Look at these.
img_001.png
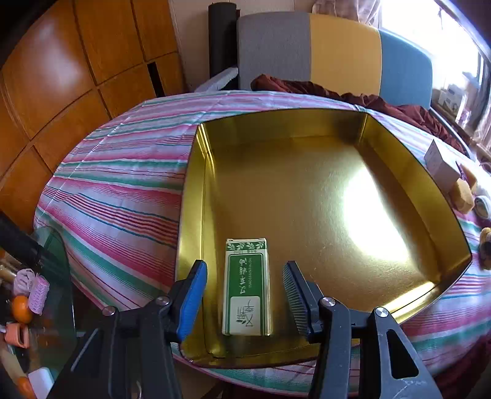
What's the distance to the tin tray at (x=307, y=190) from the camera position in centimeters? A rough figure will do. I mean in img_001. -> approx. 21 cm
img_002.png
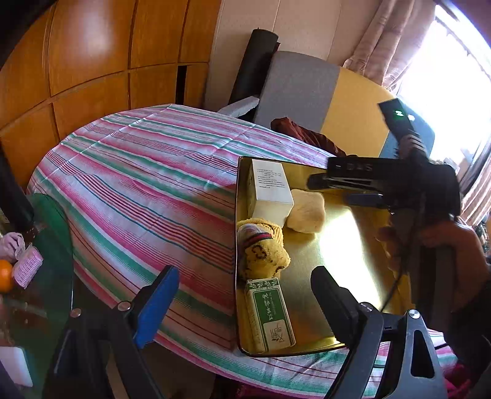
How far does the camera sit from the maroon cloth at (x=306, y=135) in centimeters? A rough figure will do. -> approx. 60 cm
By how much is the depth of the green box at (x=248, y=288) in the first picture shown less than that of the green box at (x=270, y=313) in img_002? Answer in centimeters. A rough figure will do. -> 3 cm
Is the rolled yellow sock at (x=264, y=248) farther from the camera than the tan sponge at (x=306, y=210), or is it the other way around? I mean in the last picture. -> the tan sponge
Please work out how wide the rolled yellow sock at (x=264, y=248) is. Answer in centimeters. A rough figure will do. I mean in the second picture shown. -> approx. 5 cm
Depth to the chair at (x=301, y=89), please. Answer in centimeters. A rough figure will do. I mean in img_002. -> approx. 82 cm
